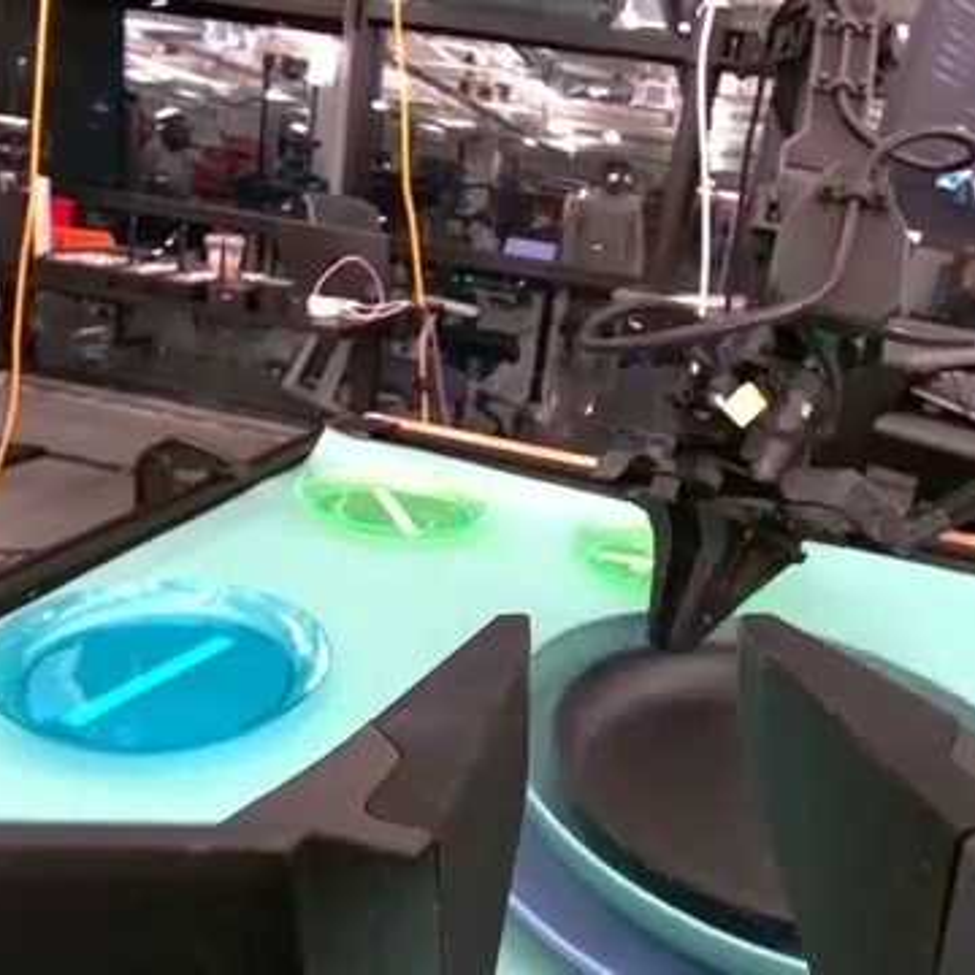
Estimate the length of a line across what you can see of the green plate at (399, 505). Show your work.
Physical size ≈ 14.1 cm
Edges: (304, 505), (483, 505)
Size in pixels = 483 - 304 = 179 px
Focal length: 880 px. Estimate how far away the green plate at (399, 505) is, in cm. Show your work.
Distance = focal length × physical size / size in pixels = 880 × 14.1 / 179 = 69.3 cm
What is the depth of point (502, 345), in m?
3.449
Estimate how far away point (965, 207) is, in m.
1.098
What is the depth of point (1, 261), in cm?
184.5
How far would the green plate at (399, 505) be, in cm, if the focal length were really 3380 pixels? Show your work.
Distance = focal length × physical size / size in pixels = 3380 × 14.1 / 179 = 266.2 cm
